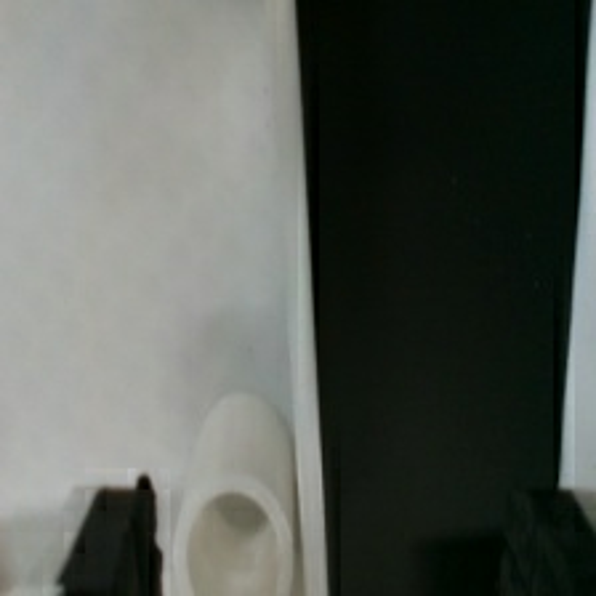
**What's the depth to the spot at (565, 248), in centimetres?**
13.2 cm

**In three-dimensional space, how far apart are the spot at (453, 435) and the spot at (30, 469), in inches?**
5.5 in

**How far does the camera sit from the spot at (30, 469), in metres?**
0.136 m

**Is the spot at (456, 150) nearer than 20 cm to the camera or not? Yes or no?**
yes

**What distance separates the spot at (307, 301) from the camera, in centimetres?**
12.6 cm

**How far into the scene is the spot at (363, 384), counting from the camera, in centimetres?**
13.8 cm

